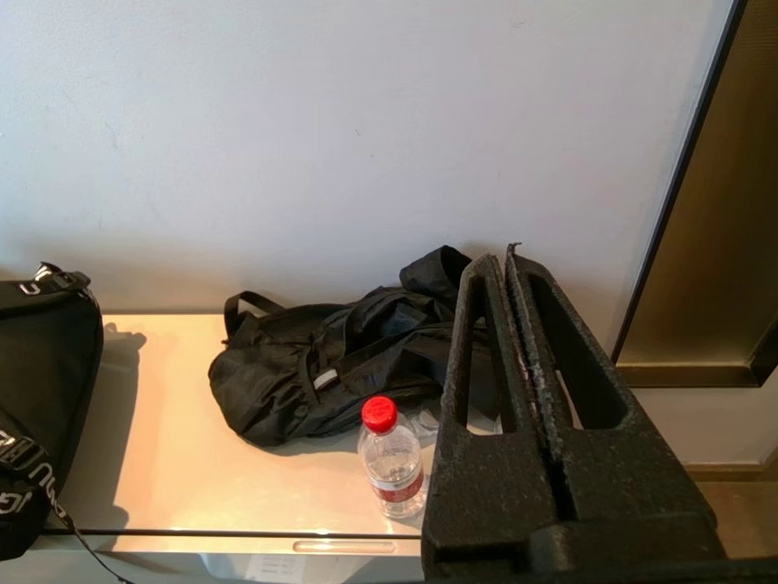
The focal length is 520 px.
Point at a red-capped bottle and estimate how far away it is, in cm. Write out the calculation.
Location: (392, 457)
Endpoints: (366, 466), (421, 447)
Span in the image = sqrt((421 - 366)**2 + (466 - 447)**2) = 58 px
Actual span ~ 5.6 cm
Distance = focal length * actual span / span in the image = 520 * 5.6 / 58 = 50.2 cm
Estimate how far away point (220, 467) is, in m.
0.659
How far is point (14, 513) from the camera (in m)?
0.506
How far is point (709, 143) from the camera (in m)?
0.589
